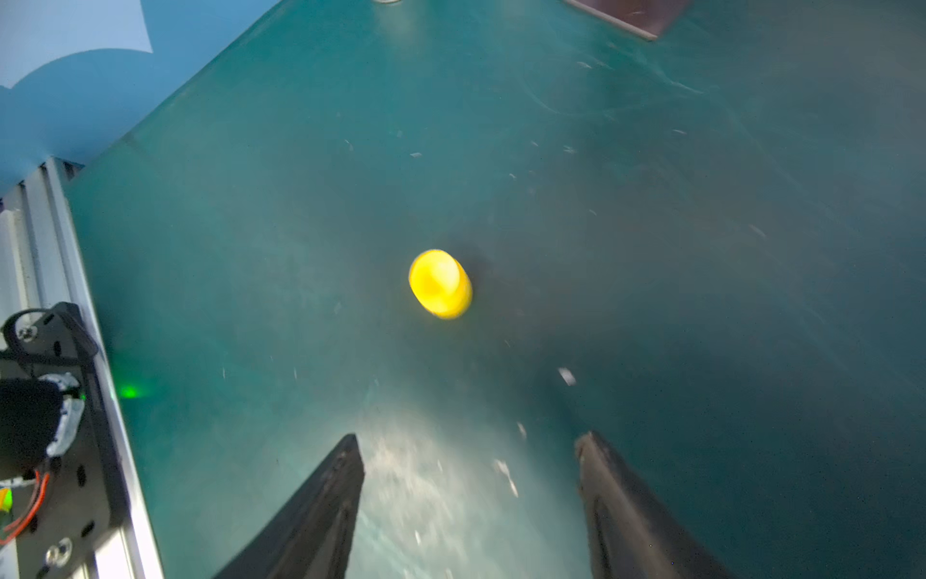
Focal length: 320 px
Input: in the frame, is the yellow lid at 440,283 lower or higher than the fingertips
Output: Higher.
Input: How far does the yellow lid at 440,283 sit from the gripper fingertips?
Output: 10.2 cm.
